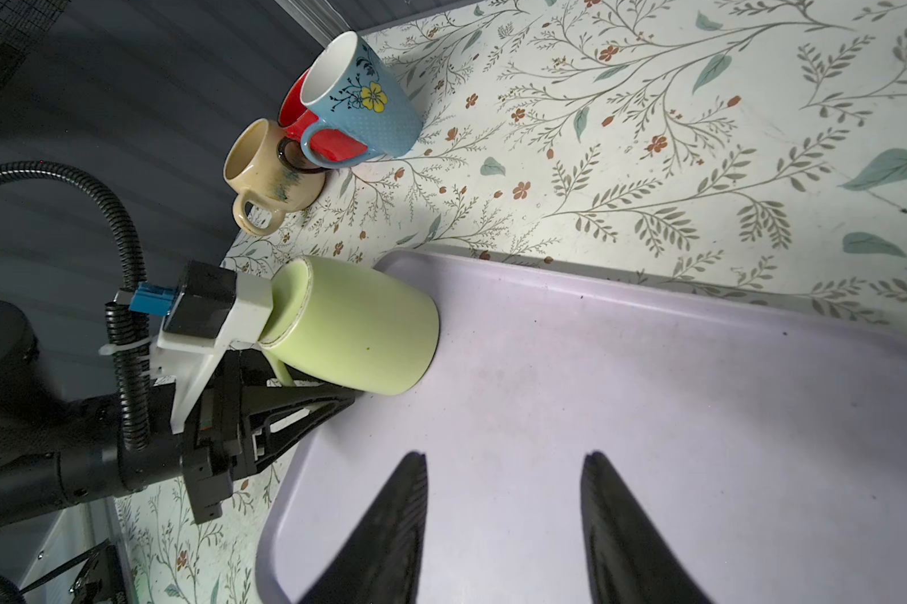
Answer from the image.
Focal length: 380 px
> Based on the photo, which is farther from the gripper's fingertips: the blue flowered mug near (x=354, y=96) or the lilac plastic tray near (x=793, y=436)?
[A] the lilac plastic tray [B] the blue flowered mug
B
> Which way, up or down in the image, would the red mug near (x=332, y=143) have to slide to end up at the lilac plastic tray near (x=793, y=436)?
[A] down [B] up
A
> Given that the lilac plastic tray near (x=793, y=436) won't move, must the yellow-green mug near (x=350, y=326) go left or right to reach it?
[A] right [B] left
A
